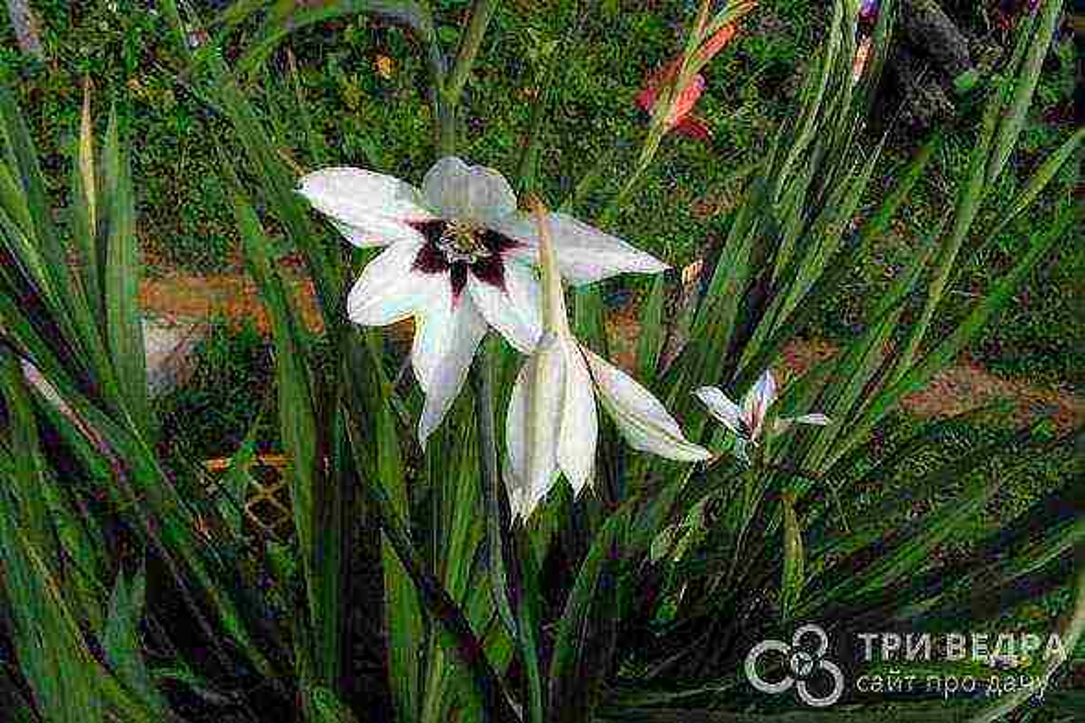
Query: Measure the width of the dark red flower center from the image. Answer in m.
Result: 0.022
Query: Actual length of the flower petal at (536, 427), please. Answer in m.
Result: 0.045
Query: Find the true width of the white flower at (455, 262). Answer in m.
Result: 0.097
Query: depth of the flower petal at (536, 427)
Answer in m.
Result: 0.454
